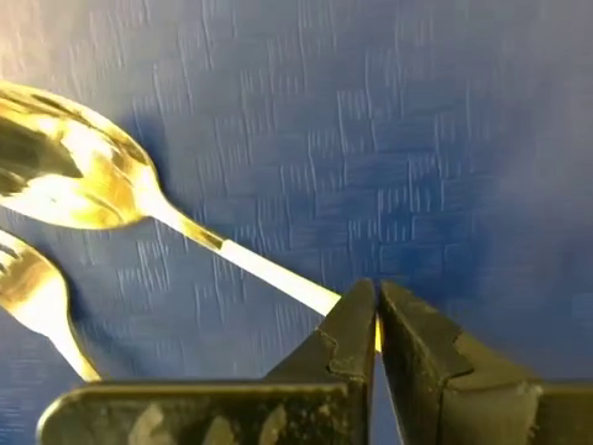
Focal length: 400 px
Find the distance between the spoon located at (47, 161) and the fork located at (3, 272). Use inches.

That's roughly 1.4 in.

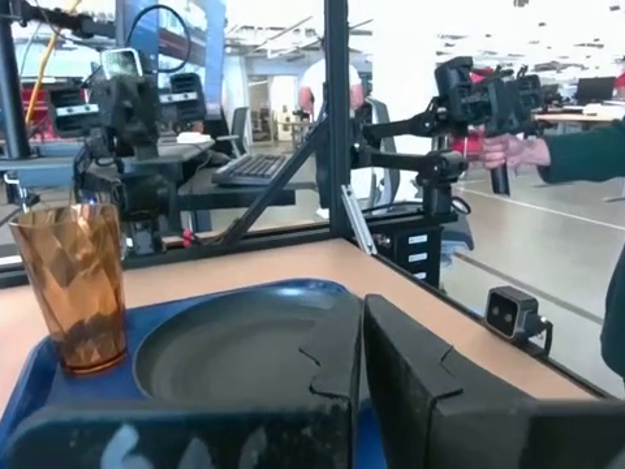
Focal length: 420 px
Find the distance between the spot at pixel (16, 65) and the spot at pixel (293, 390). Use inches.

That's roughly 53.6 in.

